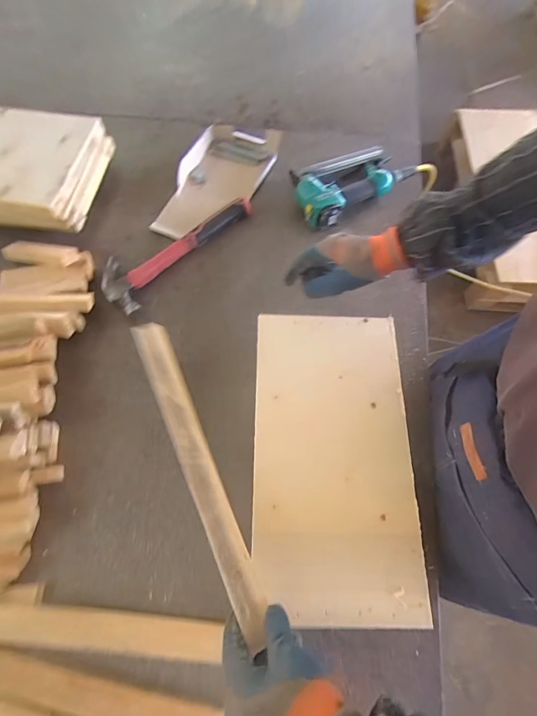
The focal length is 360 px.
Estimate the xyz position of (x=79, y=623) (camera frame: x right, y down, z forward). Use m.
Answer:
(-0.234, 0.330, 0.433)

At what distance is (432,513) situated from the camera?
510mm

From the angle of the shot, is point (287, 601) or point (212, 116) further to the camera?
point (212, 116)

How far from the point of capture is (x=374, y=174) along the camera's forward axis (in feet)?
2.379

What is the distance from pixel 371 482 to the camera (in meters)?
0.507

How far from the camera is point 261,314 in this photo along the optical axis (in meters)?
0.600

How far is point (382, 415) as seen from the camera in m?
0.545

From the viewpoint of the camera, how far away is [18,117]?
27.88 inches

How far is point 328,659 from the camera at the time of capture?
0.434 meters

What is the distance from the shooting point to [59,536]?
0.505 m

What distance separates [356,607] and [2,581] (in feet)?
1.480

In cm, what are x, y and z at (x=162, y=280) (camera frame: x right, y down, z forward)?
(-19.3, -14.0, 66.2)

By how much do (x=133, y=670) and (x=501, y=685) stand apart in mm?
1250

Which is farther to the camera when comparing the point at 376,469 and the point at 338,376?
the point at 338,376

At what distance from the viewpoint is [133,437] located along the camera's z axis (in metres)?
0.558

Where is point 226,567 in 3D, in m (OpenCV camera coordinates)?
(-0.048, 0.240, 0.400)

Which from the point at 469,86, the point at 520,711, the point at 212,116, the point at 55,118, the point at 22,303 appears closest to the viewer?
the point at 22,303

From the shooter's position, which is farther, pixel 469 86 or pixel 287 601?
pixel 469 86

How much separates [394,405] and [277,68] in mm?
1026

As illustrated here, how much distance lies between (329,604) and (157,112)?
1.021m

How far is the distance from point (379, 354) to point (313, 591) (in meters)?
0.355

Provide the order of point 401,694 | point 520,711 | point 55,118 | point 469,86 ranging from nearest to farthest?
point 401,694
point 55,118
point 520,711
point 469,86

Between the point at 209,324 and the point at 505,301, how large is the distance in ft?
4.435
